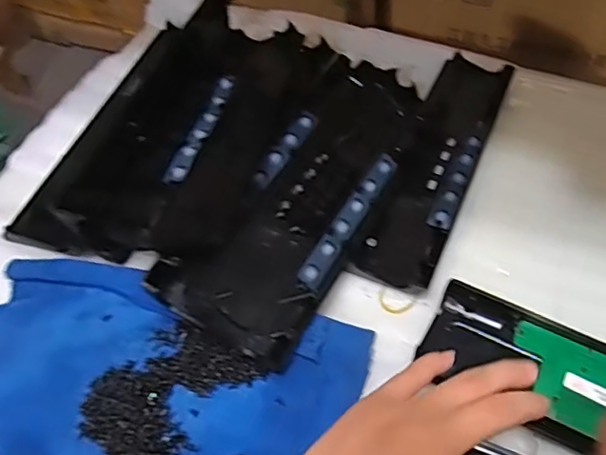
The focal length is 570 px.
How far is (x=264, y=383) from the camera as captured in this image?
371 mm

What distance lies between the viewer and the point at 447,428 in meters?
0.266

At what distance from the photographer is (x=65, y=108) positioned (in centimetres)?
52.3

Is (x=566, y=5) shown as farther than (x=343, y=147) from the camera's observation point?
Yes

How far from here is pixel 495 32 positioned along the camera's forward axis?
1.011m

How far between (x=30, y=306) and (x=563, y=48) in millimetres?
949

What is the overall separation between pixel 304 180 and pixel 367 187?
0.054 meters

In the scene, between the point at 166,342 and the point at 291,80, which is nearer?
the point at 166,342

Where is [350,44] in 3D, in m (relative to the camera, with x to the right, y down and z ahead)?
(0.048, -0.179, 0.552)

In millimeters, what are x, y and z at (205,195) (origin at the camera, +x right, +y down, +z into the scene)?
(-61, -21, 392)

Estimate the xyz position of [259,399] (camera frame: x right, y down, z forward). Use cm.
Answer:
(-2.4, 10.5, 36.5)

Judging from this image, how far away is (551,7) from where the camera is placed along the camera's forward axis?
0.923 m

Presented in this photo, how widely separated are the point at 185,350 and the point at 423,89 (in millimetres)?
298

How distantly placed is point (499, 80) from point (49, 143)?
384 mm

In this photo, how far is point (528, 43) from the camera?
3.272 feet

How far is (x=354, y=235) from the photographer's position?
418 mm

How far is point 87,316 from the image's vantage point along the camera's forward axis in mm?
408

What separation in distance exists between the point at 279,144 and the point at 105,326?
17.3 centimetres

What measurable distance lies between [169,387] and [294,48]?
11.42 inches

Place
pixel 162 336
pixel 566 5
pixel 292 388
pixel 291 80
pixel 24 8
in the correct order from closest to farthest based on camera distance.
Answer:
pixel 292 388, pixel 162 336, pixel 291 80, pixel 566 5, pixel 24 8

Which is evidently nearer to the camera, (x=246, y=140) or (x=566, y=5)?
(x=246, y=140)

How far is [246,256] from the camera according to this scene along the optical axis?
1.279 ft

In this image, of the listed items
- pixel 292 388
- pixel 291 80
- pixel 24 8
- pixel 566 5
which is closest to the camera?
pixel 292 388
